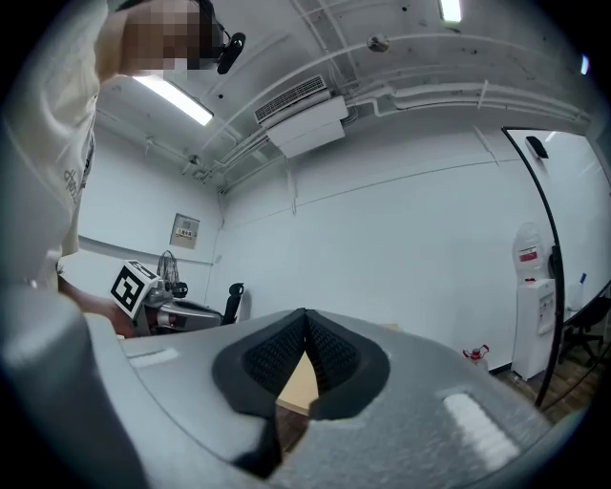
Please report the distance between the lens and the spot at pixel <331, 195>. (in centimetres)
I'd say 161 cm.
Is the spot at pixel <382, 293> less than 46 cm from the camera?
no
what depth is the spot at pixel <246, 314> at
(in centimetres)
Approximately 185 cm.
depth from camera for the spot at pixel <366, 116>
(in centimetres)
Depth: 152 cm.
Which one is more distant from the lens: the spot at pixel <316, 187> or the spot at pixel <200, 235>?
the spot at pixel <200, 235>
The spot at pixel <244, 223> — depth in centimetres?
Roughly 229 cm from the viewpoint.
